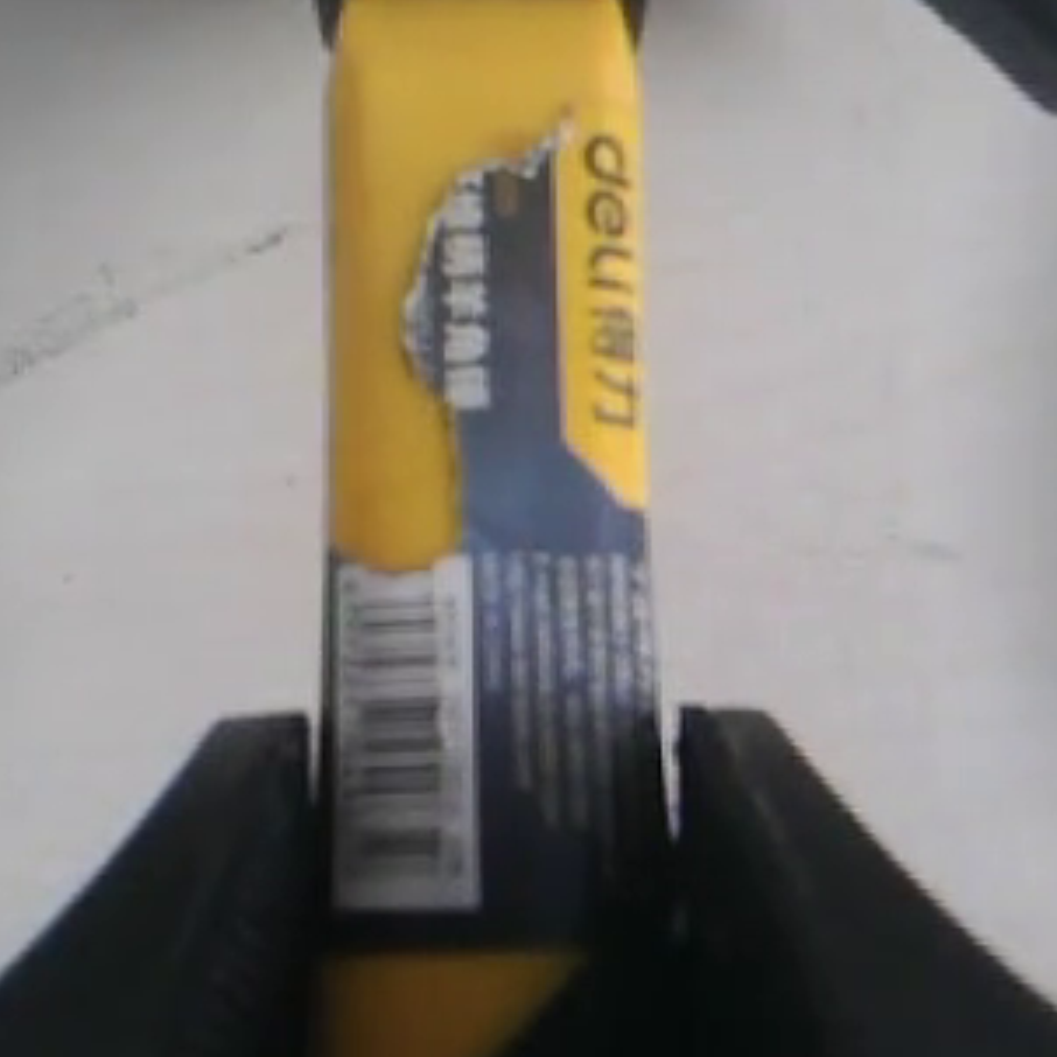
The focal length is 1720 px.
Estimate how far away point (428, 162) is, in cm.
10.5
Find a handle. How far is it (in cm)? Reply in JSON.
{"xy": [488, 1009], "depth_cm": 9.4}
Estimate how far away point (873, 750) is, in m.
0.177
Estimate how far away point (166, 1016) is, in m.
0.079
